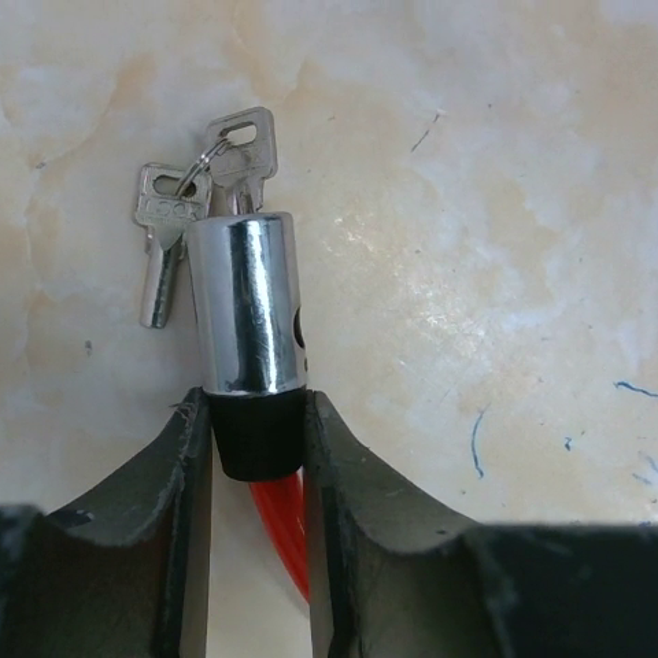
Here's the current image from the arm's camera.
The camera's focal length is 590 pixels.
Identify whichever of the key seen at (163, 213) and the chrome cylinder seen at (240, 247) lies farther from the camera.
The key.
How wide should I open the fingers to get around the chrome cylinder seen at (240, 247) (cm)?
2.3 cm.
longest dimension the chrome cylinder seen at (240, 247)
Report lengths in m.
0.040 m.
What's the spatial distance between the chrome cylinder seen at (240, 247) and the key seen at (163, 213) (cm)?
3.2 cm.
